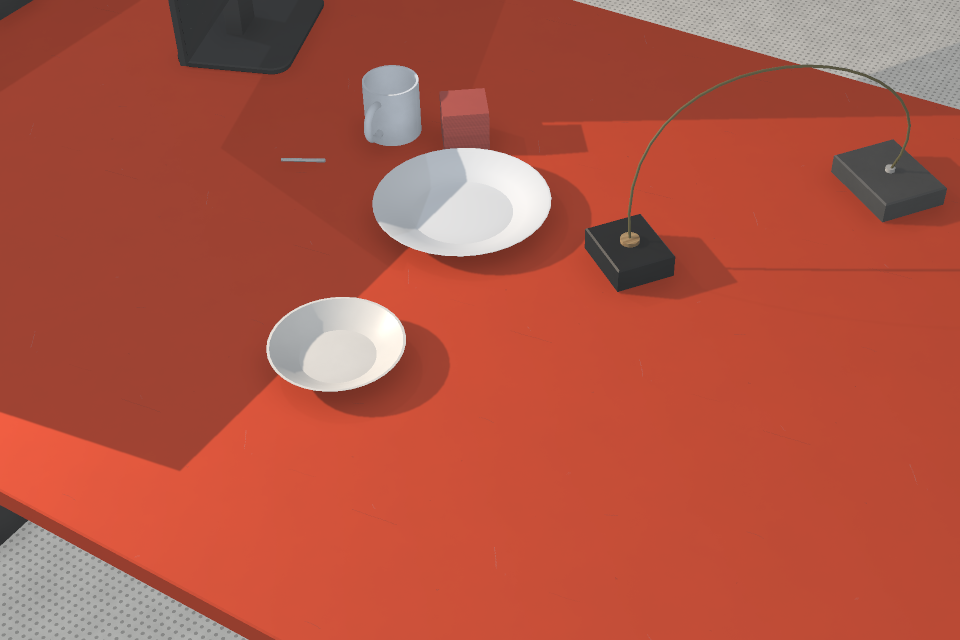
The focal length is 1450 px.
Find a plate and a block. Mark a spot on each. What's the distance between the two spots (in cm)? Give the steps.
Plate: pixel (461, 202), depth ≈ 183.7 cm
Block: pixel (464, 119), depth ≈ 188.7 cm
Offset in the image plane ≈ 11.2 cm
Depth offset = 188.7 - 183.7 = 5.0 cm
Total distance = sqrt(offset in the image plane^2 + depth offset^2) = sqrt(11.2^2 + 5.0^2) = 12.3 cm
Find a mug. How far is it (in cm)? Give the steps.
Location: (391, 105)
Edges: (389, 65), (393, 145)
Apparent size = sqrt((393 - 389)^2 + (145 - 65)^2) = 80 px
True size ≈ 11.0 cm
Distance = focal length * true size / apparent size = 1450 * 11.0 / 80 = 199.4 cm
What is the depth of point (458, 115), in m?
1.883
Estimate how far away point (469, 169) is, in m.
1.878
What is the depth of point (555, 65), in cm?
208.0
